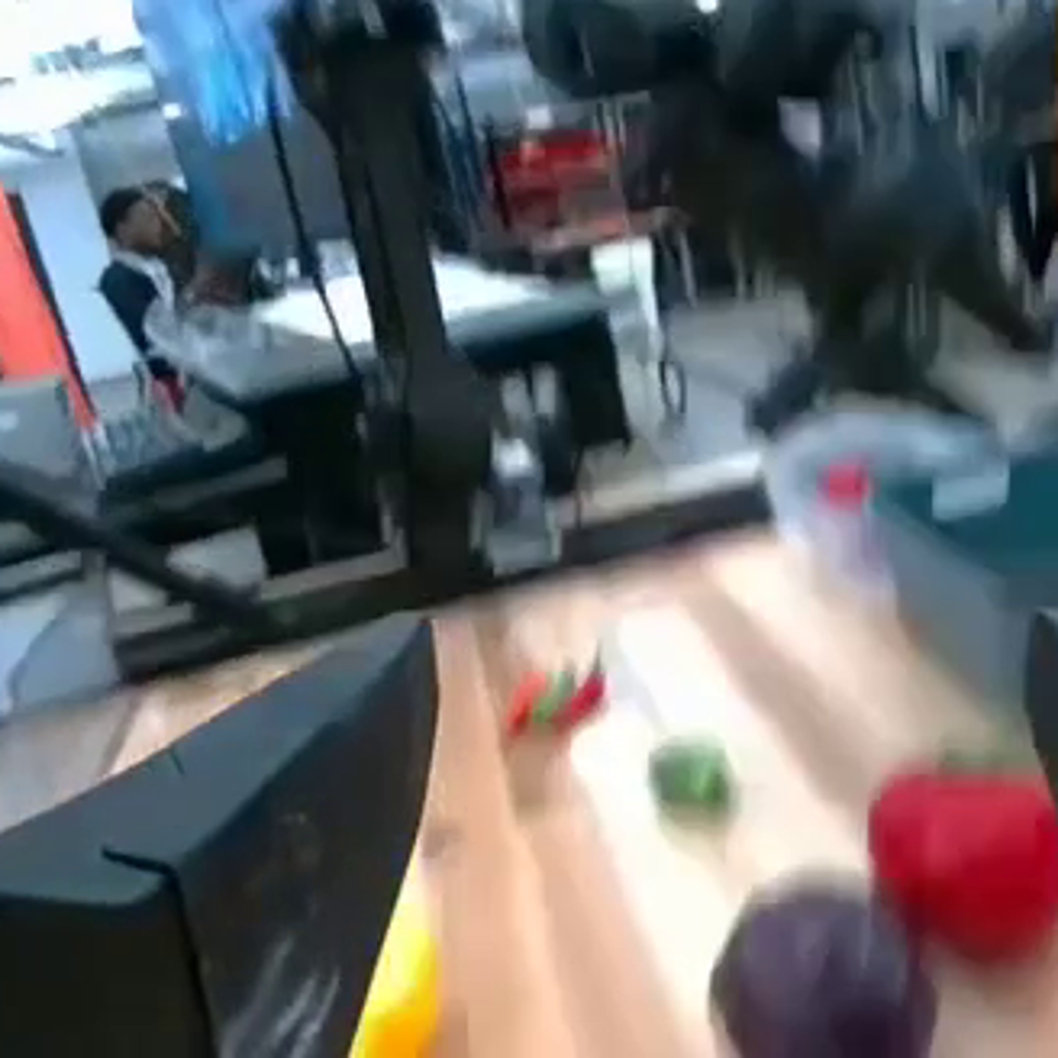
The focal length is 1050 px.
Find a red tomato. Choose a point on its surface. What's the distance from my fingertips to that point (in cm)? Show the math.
Where the fingertips would meet: at (741, 661), depth ≈ 10.9 cm
Red tomato: at (969, 853), depth ≈ 32.8 cm
Ahead = object depth - fingertip depth = 32.8 - 10.9 = 21.9 cm
Right of the fingertips ≈ 9.3 cm
Down from the fingertips ≈ 9.8 cm
Straight-line distance = sqrt(ahead^2 + right^2 + down^2) = sqrt(21.9^2 + 9.3^2 + 9.8^2) = 25.7 cm
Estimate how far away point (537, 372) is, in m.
1.311
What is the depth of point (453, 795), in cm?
51.2
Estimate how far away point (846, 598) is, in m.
0.644
